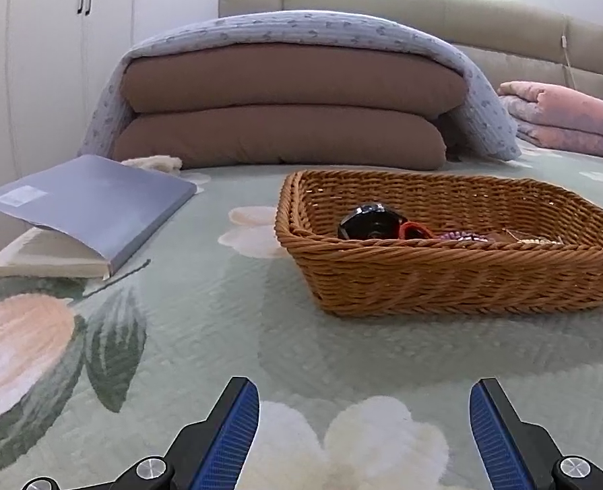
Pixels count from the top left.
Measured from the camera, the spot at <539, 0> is 159.4 cm away.
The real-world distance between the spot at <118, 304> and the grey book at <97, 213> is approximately 14.2 cm.
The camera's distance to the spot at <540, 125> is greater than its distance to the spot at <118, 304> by 89.7 cm.
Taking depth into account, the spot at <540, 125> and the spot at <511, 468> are 142.4 cm apart.
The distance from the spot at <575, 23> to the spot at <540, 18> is 21.3 cm.
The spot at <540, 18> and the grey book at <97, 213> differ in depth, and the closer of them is the grey book at <97, 213>.
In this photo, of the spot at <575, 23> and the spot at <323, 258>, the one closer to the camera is the spot at <323, 258>.
